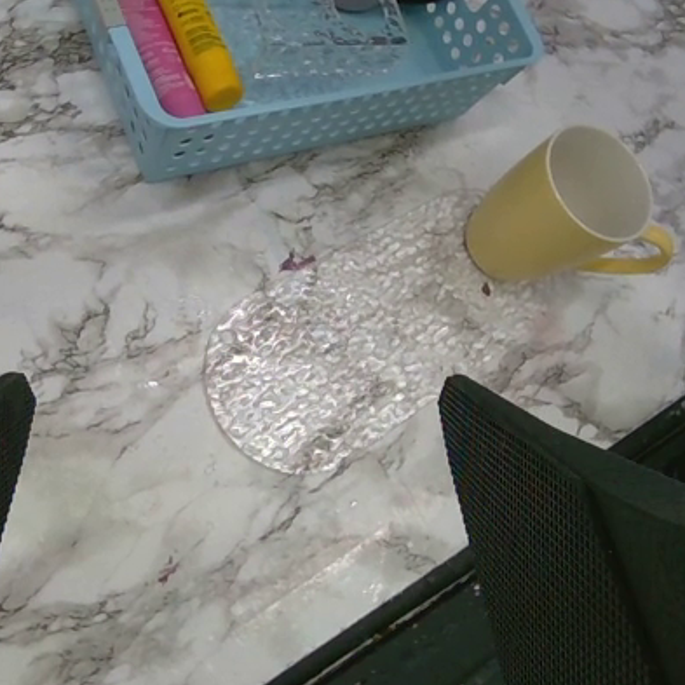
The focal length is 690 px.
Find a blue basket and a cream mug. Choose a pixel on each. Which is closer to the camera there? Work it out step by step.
Blue basket: pixel (466, 51), depth ≈ 51.9 cm
Cream mug: pixel (583, 173), depth ≈ 45.5 cm
Compare the depths: 45.5 < 51.9
Closer to the camera: cream mug
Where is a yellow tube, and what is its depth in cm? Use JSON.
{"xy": [208, 60], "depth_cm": 43.7}
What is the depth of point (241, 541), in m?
0.382
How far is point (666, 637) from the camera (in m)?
0.066
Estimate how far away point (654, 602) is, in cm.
6.8
